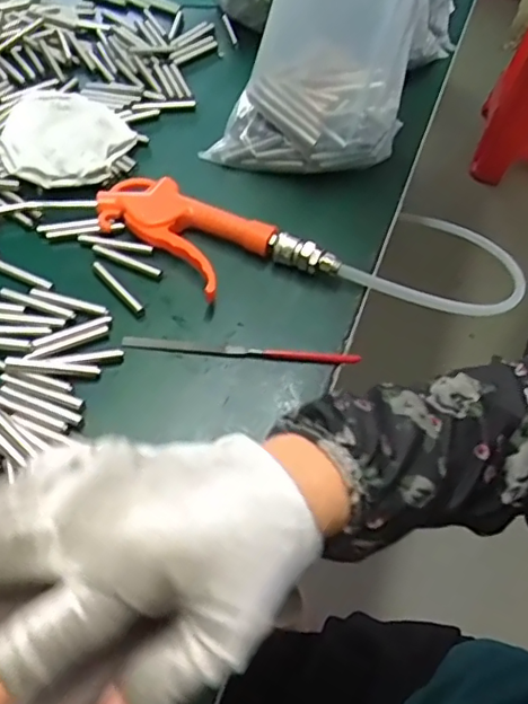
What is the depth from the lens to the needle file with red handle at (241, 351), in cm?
42.1
